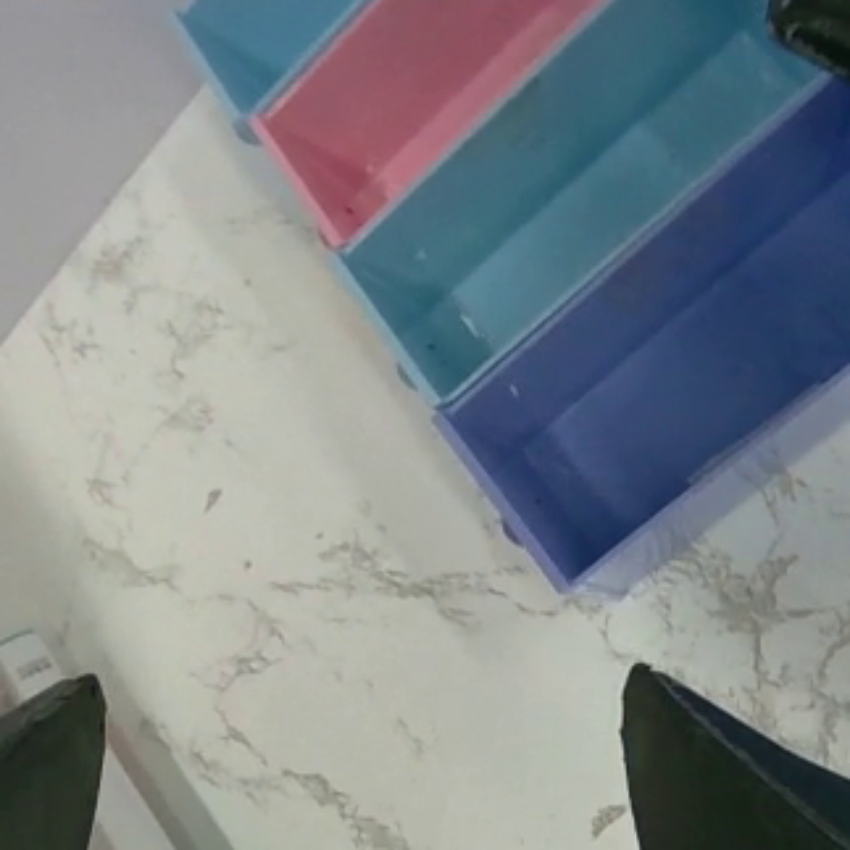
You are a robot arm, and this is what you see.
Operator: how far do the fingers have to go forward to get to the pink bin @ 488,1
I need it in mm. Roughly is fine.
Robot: 349
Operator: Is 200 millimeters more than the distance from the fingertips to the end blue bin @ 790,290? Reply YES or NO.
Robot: NO
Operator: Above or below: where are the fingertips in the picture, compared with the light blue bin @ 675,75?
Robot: below
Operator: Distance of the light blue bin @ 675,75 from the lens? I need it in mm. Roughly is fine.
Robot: 386
